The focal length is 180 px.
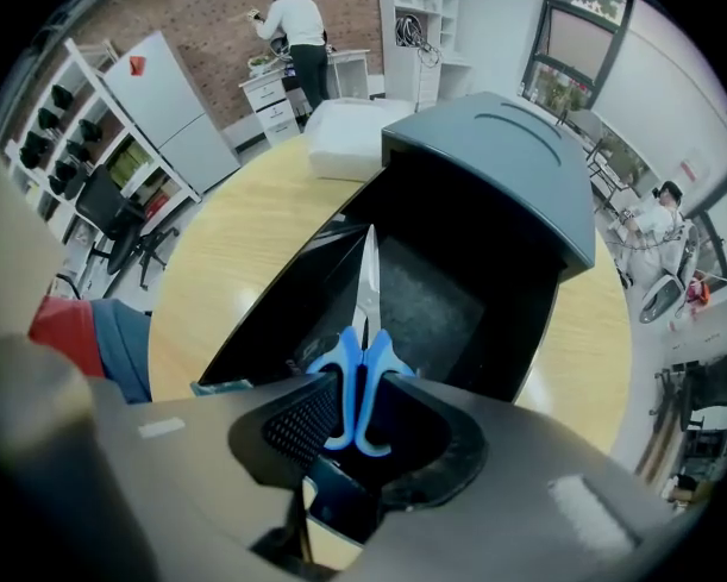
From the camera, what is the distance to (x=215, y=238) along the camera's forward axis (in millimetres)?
164

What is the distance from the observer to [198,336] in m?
0.134

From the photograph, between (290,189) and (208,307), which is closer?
(208,307)

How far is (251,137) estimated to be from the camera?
58.71 inches

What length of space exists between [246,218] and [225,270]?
6.3 centimetres

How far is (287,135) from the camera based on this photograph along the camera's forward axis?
135.1 centimetres

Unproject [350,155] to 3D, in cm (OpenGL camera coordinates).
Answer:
(-1.2, 12.5, -14.0)

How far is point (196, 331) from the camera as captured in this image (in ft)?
0.442

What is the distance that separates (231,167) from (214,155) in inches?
8.21

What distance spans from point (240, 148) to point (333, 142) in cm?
254.7

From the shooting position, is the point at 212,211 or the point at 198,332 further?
the point at 212,211

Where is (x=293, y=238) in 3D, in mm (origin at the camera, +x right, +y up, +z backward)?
(-65, 49, -156)

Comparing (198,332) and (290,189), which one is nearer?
(198,332)

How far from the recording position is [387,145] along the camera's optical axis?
0.104 metres

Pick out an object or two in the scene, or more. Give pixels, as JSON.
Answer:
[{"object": "open box", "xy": [275, 317]}, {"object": "scissors", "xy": [365, 339]}]

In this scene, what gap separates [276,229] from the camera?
160mm

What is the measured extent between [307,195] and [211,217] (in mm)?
135

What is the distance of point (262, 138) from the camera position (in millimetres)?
1569
